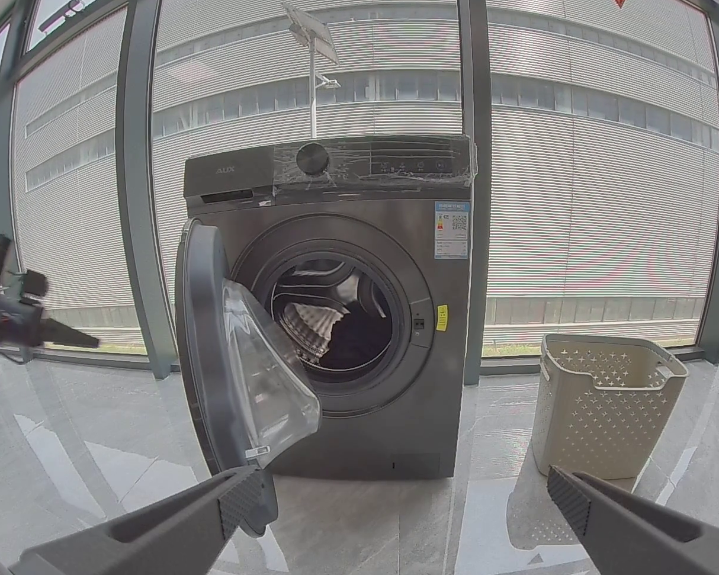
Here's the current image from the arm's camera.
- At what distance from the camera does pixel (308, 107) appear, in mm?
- 1158 mm
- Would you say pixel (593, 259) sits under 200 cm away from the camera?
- yes
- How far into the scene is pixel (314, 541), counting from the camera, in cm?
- 56.7 cm
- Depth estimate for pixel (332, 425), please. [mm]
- 699 mm
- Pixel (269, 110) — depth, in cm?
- 117.8 cm
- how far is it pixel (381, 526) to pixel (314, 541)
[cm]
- 16.0 cm
